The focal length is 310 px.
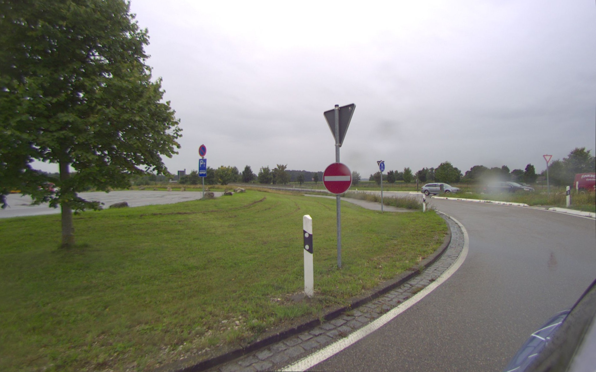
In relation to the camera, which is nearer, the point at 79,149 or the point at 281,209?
the point at 79,149

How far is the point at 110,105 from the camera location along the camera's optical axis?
5.84 m

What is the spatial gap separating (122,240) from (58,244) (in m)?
1.25

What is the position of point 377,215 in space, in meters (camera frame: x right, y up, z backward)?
(4.35, -1.68, -15.96)

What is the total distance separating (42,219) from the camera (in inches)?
331

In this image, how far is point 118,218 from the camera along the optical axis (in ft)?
30.6

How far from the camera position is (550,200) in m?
19.5

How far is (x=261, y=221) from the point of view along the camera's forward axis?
11.6 m

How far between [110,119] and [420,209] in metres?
17.3

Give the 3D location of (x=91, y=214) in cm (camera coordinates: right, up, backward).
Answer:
(-618, -94, -938)

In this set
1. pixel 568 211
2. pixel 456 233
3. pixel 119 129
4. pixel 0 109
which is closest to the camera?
pixel 0 109

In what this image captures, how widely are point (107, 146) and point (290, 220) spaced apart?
7299mm

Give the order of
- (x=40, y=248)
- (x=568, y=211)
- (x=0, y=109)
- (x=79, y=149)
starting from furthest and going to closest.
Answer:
1. (x=568, y=211)
2. (x=40, y=248)
3. (x=79, y=149)
4. (x=0, y=109)

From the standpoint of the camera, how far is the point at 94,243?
22.5 ft

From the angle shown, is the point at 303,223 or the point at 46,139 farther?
the point at 303,223

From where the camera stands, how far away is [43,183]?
4999 mm

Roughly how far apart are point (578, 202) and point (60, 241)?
861 inches

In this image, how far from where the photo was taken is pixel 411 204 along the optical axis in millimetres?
21828

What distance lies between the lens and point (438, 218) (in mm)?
14269

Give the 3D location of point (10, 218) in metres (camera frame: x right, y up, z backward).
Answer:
(-7.49, -0.92, -8.15)

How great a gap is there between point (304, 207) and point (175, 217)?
807 cm

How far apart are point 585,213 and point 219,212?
16.2 m

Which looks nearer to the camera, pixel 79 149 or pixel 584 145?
pixel 79 149
